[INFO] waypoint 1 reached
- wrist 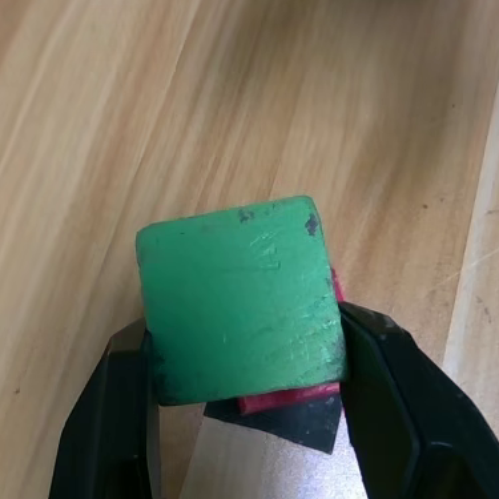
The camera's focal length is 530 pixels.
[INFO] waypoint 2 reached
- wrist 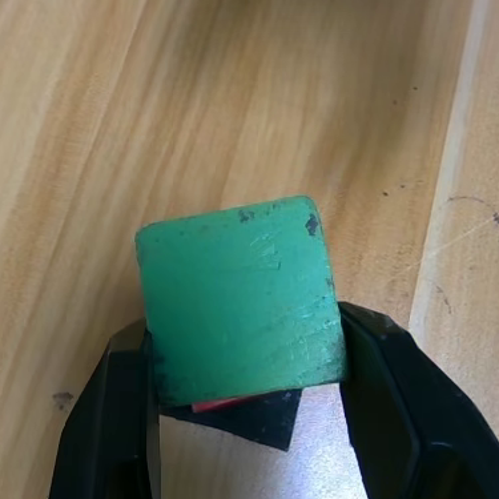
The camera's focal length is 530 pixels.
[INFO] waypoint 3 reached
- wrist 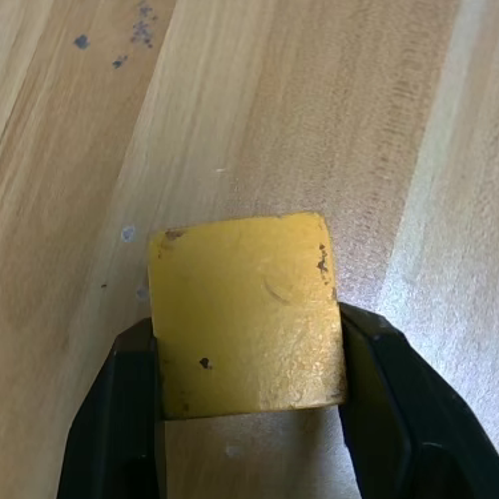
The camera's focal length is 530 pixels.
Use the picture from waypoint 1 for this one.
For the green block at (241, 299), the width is 4.2 cm.
